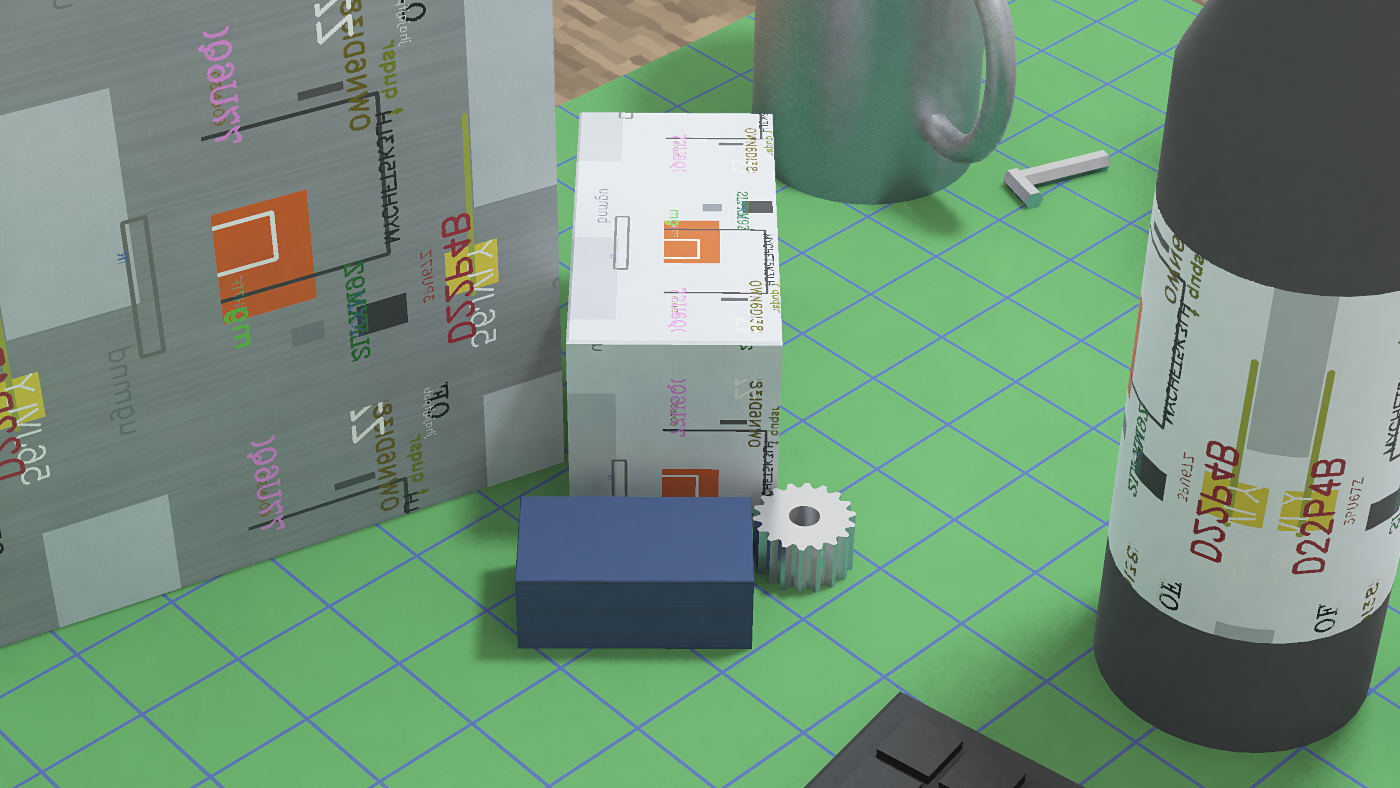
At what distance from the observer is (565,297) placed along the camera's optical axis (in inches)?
34.55

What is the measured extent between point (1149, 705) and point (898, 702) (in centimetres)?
6.9

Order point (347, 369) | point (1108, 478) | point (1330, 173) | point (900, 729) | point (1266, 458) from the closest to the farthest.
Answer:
1. point (1330, 173)
2. point (1266, 458)
3. point (900, 729)
4. point (347, 369)
5. point (1108, 478)

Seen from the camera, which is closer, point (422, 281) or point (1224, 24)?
point (1224, 24)

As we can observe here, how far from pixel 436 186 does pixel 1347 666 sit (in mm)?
272

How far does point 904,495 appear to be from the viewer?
0.802 meters

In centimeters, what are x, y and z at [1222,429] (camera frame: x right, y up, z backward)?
(12.7, -0.9, -66.0)

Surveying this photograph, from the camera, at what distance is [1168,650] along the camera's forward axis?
71.0 cm

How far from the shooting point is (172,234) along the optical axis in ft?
2.286

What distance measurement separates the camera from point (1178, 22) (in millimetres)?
1019

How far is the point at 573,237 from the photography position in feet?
2.586

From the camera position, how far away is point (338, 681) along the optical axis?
738mm

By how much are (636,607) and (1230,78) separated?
0.742 feet

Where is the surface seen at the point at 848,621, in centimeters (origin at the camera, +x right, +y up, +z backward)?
(4.1, -6.4, -75.9)

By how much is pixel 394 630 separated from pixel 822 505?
12.6 cm

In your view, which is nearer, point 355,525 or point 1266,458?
point 1266,458

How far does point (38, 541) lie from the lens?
0.732 metres

